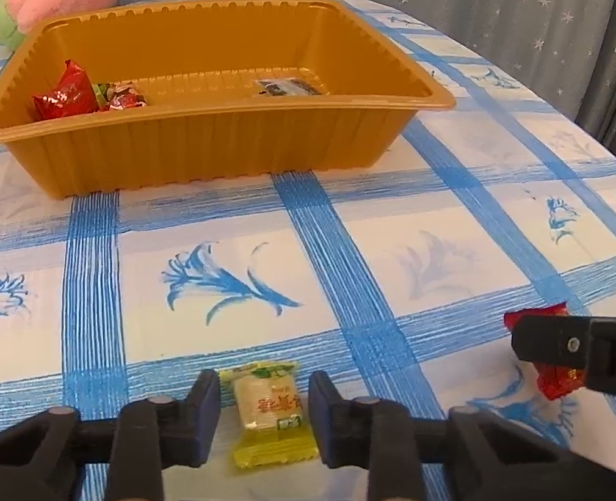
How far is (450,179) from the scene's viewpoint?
299 millimetres

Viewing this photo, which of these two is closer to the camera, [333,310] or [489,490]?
[489,490]

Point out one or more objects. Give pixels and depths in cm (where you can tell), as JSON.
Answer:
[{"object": "orange tray", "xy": [217, 152], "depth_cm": 24.7}, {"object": "checked tablecloth", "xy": [431, 262], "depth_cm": 23.6}, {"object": "yellow-green candy", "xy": [273, 413], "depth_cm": 15.2}, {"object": "dark-and-white packet", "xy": [287, 88]}, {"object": "mixed-colour wrapper", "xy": [119, 96]}]

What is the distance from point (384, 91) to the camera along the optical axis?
30.0 centimetres

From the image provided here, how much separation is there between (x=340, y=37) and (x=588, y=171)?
0.804 ft

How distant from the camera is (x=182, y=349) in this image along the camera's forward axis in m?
0.181

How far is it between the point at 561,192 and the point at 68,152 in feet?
1.094

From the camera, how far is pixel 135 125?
0.208 metres

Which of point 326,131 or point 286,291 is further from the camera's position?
point 326,131

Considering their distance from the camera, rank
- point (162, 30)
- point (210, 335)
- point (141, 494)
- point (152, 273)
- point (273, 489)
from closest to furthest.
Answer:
point (141, 494), point (273, 489), point (210, 335), point (152, 273), point (162, 30)

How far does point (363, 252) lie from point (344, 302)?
0.124ft

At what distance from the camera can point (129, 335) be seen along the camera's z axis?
18.2cm

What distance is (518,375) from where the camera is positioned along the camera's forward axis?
7.42 inches

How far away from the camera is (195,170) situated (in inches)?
10.02

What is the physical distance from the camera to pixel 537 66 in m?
1.003

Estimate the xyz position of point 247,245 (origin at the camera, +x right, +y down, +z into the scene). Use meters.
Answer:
(-0.031, -0.003, 0.231)

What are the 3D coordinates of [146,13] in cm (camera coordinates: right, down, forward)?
(-13.0, -20.1, 32.8)

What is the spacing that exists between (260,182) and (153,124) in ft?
0.258
